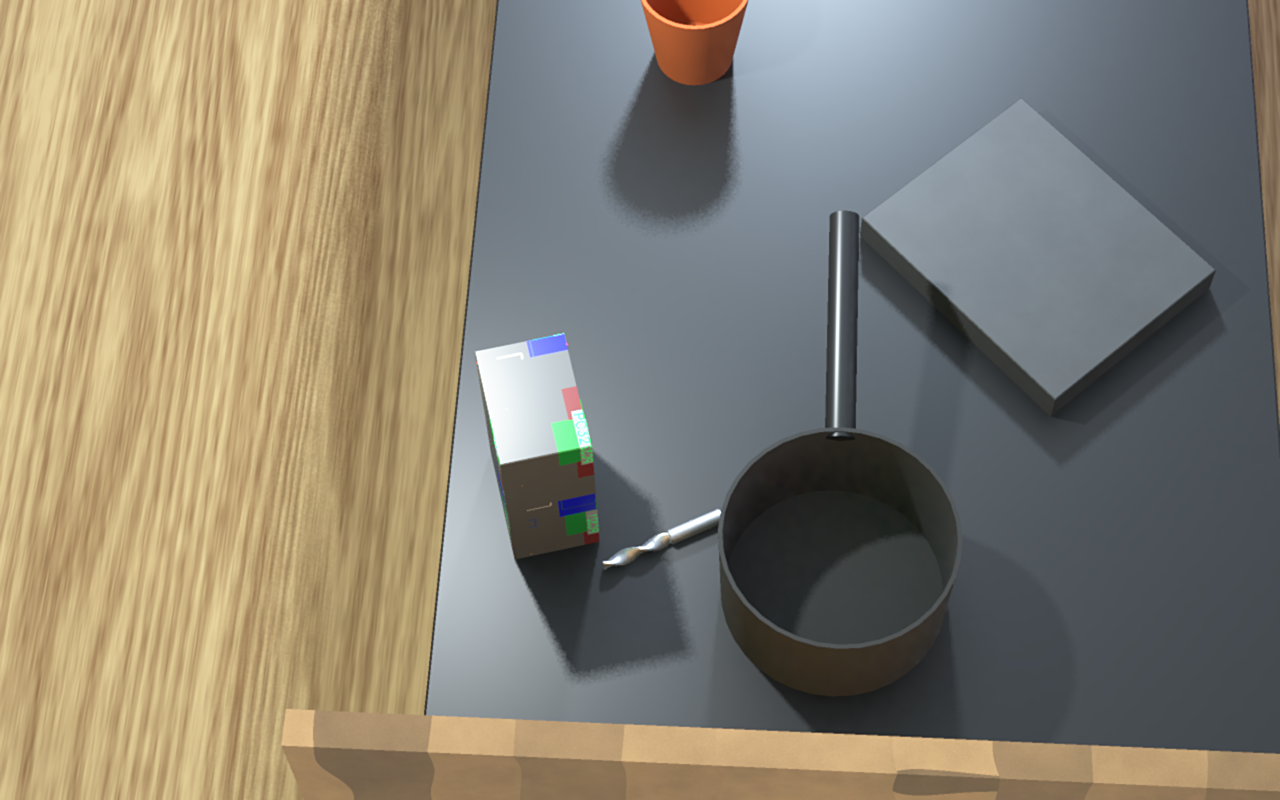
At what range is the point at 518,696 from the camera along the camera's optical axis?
70.24 inches

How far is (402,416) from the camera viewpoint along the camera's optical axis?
108.24 inches

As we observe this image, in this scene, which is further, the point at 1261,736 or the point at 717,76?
the point at 717,76

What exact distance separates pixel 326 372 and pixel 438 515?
0.726 ft

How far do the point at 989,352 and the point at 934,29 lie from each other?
12.26 inches

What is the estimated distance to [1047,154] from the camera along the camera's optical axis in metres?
1.96

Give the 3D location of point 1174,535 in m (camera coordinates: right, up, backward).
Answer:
(0.394, -0.100, -1.834)

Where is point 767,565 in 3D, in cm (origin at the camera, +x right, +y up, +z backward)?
(9.3, -12.1, -182.4)

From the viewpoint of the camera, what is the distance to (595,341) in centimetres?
192.1

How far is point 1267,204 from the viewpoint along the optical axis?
285.7 cm

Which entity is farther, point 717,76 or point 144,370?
point 144,370

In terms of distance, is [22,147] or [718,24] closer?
[718,24]

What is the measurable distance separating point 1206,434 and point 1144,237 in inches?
6.44

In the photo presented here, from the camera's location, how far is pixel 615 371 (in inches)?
75.11

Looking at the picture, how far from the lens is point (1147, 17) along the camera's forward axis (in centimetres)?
205.5

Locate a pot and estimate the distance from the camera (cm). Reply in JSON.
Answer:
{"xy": [838, 533], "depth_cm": 183.5}

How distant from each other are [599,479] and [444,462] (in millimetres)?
876

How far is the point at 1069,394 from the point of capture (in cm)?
187.4
